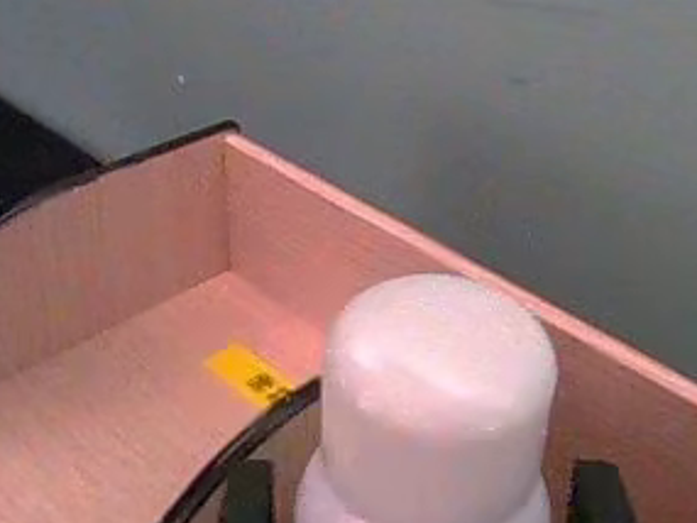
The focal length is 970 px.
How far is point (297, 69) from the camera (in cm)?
42.9
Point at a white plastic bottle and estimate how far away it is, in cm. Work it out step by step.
Position in the image: (424, 512)
Edge pixels: (298, 489), (545, 499)
Size in pixels = sqrt((545 - 298)**2 + (499 - 489)**2) = 247 px
Real size ~ 3.8 cm
Depth = focal length * real size / size in pixels = 970 * 3.8 / 247 = 14.9 cm
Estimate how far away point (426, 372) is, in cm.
13.2
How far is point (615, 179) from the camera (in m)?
0.331
